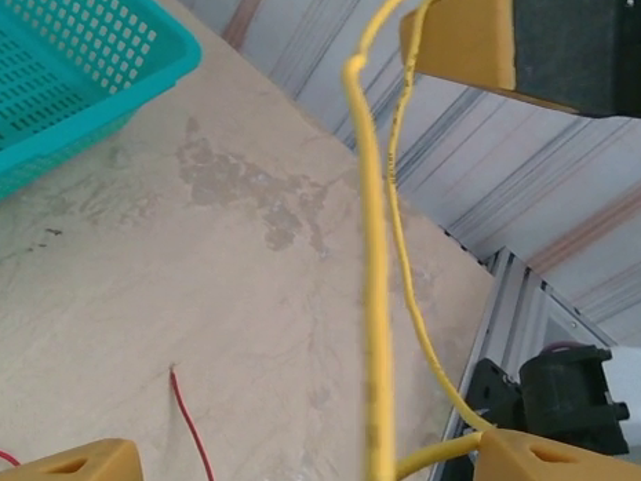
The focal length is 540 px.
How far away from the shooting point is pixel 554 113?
63.7 centimetres

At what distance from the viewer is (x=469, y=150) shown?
2.303 ft

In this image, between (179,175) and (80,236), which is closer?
(80,236)

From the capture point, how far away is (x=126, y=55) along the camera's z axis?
1.593 ft

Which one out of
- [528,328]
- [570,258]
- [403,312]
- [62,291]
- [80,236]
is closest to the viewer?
[62,291]

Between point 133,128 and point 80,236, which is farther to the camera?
point 133,128

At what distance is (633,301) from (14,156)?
0.734m

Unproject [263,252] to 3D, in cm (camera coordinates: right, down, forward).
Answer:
(-5.5, 1.2, 51.7)

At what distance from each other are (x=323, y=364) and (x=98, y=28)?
36.6 cm

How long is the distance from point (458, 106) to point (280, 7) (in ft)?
0.860

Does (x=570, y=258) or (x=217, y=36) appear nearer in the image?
(x=217, y=36)

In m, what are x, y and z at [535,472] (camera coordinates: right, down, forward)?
(0.030, 0.032, 0.073)

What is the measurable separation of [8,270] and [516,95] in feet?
1.177

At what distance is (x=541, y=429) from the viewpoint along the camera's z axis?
42.0 cm

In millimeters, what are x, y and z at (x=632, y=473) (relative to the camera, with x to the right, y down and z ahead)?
(42, 32, 73)

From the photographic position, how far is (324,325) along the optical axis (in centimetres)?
50.6

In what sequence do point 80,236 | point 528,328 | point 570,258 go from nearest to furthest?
point 80,236 < point 528,328 < point 570,258

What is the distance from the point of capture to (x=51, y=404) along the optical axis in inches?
13.50

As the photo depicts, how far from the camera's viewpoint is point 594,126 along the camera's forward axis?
0.627m

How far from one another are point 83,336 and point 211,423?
0.372ft

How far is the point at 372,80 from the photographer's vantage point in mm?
704

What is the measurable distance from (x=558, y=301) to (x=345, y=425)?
0.433m

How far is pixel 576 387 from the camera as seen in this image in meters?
0.419
